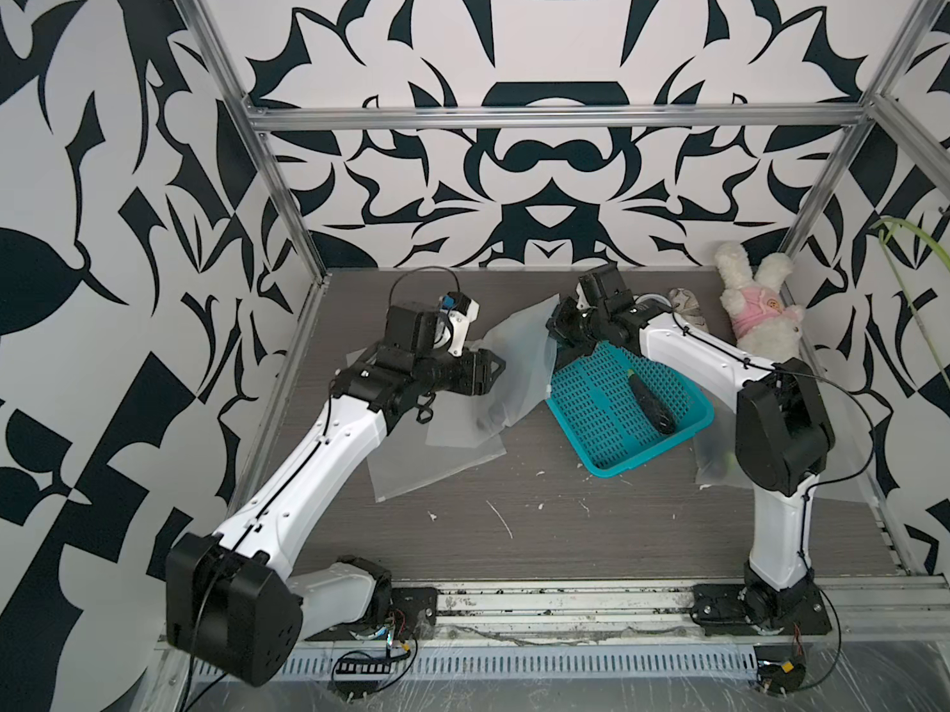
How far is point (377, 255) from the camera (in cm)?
122.3
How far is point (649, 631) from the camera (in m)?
0.740
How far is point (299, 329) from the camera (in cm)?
116.9
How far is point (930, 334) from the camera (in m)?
0.800
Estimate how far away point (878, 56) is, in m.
0.879
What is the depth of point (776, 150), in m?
1.017
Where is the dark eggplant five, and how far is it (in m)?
(659, 414), 0.931 m
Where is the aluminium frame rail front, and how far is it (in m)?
(921, 617), 0.764 m
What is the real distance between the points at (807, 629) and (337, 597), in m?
0.684
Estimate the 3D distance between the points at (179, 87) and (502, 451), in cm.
82.1
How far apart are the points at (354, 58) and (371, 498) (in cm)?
78.7
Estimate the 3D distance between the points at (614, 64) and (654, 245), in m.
0.467
